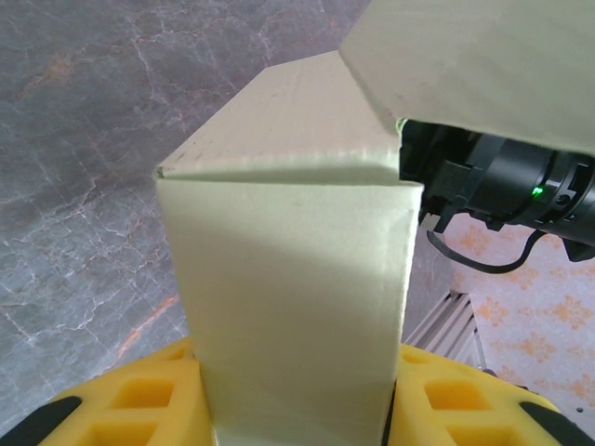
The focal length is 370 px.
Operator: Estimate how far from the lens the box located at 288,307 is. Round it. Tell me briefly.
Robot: Around 6 cm.
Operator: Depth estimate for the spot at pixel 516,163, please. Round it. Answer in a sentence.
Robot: I'd say 17 cm.
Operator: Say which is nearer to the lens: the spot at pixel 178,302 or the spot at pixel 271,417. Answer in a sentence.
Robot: Pretty sure it's the spot at pixel 271,417.
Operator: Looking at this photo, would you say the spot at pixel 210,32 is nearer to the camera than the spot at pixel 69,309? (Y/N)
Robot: N.
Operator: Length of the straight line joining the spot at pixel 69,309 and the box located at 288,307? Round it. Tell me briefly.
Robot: About 21 cm.
